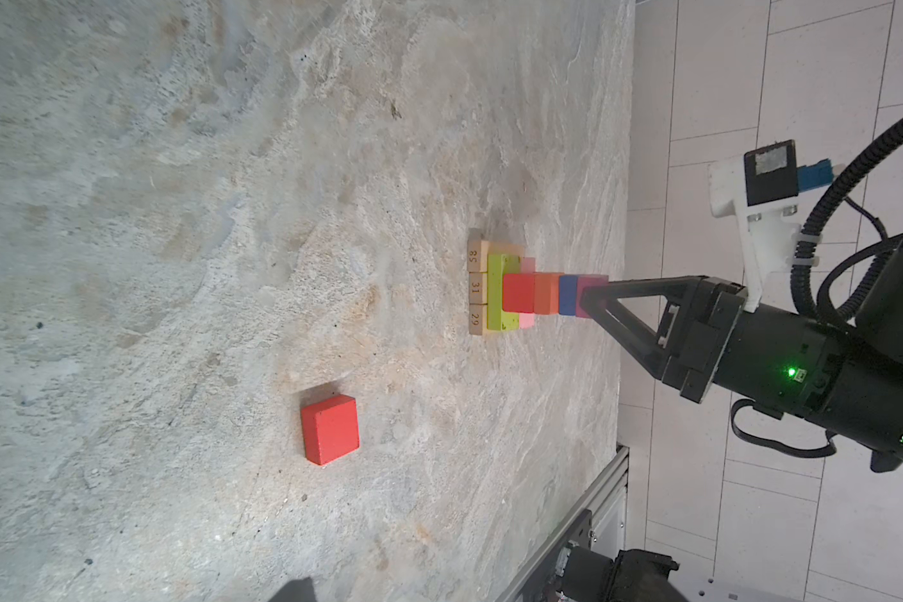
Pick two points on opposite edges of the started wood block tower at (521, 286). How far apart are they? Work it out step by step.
Real size ≈ 10.6 cm
Opposite edges: (469, 287), (596, 285)
Apparent size = √((596 - 469)² + (287 - 285)²) = 127 px
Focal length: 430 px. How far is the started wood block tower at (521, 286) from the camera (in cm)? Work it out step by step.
Distance = focal length · real size / apparent size = 430 · 10.6 / 127 = 35.9 cm
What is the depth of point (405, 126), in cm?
29.5
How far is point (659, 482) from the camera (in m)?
0.827
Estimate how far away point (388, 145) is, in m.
0.285
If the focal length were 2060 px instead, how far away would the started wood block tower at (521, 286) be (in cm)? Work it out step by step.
Distance = focal length · real size / apparent size = 2060 · 10.6 / 127 = 171.9 cm
